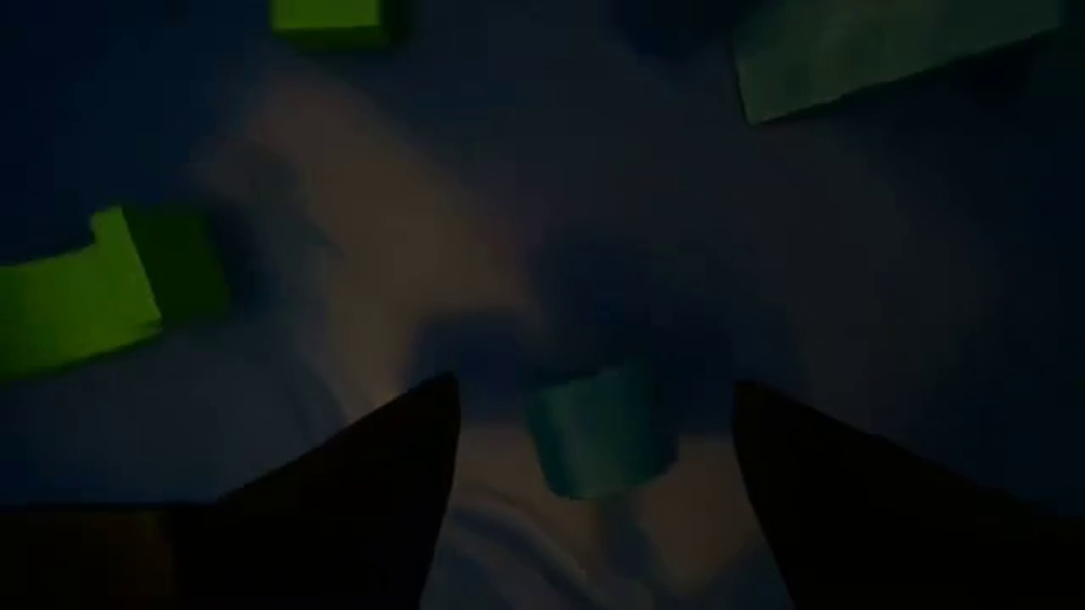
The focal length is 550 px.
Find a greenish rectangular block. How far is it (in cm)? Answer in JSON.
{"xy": [333, 27], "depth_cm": 13.6}
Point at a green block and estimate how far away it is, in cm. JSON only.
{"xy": [92, 299], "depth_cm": 14.0}
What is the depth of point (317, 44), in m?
0.14
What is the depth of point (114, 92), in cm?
14.9
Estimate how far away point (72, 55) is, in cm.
15.0
